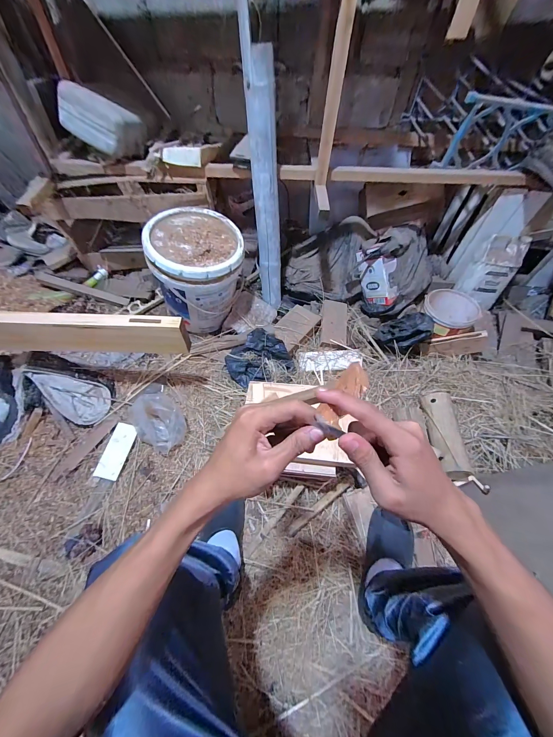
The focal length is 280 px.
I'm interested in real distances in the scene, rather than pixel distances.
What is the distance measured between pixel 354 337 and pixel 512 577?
36.67 inches

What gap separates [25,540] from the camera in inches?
26.64

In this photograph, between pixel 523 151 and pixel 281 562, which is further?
pixel 523 151

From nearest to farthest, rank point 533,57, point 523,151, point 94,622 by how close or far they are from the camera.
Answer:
point 94,622, point 523,151, point 533,57

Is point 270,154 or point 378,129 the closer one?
point 270,154

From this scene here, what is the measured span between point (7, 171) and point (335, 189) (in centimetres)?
144.2

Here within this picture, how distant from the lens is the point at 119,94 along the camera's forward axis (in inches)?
41.07

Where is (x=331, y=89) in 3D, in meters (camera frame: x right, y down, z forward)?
(0.137, -0.696, 0.694)

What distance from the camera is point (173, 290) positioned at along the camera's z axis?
2.753 ft

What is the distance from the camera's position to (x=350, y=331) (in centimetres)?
111.6

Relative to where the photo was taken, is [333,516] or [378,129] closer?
[333,516]

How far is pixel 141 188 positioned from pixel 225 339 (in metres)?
0.535

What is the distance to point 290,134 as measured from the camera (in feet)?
3.778

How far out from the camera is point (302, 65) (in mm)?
1002

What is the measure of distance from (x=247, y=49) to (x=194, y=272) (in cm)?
50.2

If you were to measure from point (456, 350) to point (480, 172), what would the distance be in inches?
22.44

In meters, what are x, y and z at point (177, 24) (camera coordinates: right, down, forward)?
(-0.336, -1.169, 0.945)

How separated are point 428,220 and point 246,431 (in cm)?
134.3

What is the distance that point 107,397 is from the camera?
86.3cm

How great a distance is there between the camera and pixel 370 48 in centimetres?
96.0

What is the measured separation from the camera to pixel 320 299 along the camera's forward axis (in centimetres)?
112.2

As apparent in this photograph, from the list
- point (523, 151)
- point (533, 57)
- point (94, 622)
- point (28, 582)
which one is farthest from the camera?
point (533, 57)

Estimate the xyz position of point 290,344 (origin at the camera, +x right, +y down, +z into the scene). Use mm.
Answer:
(53, -87, 1013)
